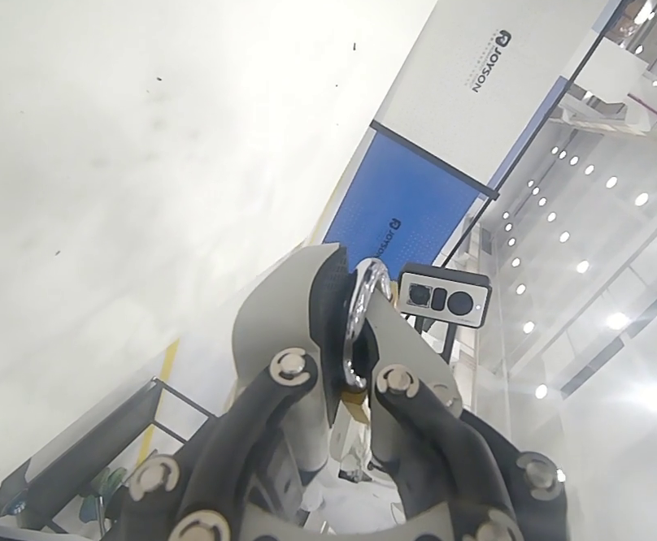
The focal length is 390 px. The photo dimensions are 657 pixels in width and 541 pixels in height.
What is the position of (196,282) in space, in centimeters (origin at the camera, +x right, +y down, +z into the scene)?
(-11.8, 1.1, 35.8)

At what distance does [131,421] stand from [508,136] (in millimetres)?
2976

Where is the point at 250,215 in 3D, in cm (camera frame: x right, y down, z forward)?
(-7.3, -5.2, 37.9)

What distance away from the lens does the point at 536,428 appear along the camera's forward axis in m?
5.638

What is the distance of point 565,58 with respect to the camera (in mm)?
2383

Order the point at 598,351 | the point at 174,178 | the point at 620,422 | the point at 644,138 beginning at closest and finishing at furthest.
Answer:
the point at 174,178
the point at 620,422
the point at 598,351
the point at 644,138

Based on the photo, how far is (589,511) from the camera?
170.51 inches

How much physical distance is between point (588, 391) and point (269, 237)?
6.195 m

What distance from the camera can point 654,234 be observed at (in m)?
5.135

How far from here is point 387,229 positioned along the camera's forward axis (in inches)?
128.52

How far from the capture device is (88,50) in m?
0.140

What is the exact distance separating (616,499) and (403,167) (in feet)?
15.114

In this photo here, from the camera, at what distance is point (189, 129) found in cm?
21.7

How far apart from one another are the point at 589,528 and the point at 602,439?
43.32 inches

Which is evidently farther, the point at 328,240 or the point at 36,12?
the point at 328,240

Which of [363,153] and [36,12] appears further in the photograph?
[363,153]

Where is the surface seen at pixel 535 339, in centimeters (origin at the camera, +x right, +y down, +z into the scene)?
(361.9, 121.1, 647.0)

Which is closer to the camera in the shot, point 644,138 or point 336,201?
point 336,201

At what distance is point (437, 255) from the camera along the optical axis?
3196 mm

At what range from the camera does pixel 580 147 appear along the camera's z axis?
23.857 ft

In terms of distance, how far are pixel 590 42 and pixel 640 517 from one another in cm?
477.9

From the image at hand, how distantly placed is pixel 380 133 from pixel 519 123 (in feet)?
3.302

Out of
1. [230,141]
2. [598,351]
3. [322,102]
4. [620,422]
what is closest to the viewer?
[230,141]
